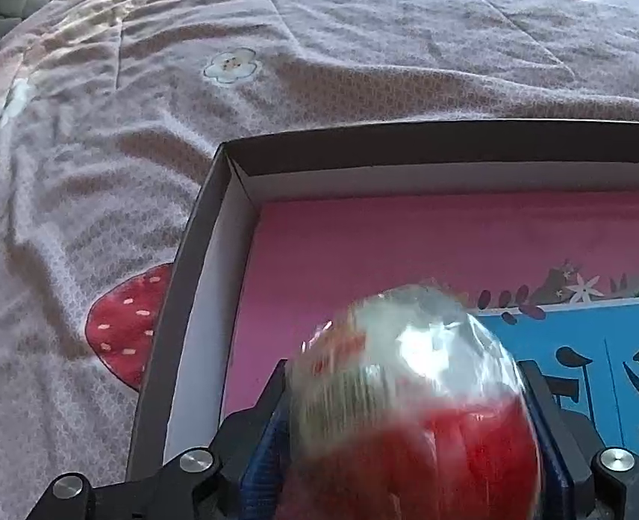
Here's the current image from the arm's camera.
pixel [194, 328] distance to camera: 134 mm
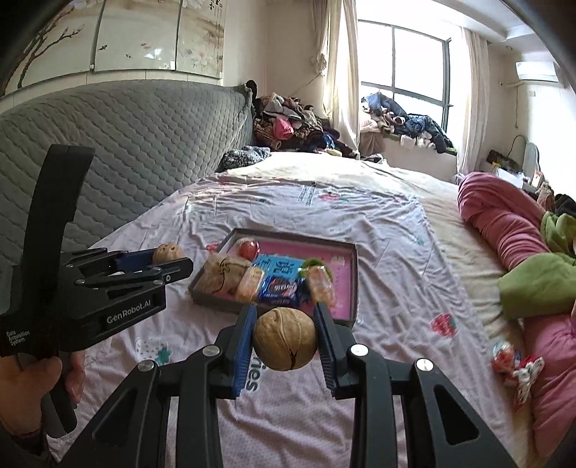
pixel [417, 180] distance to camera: 1181 mm
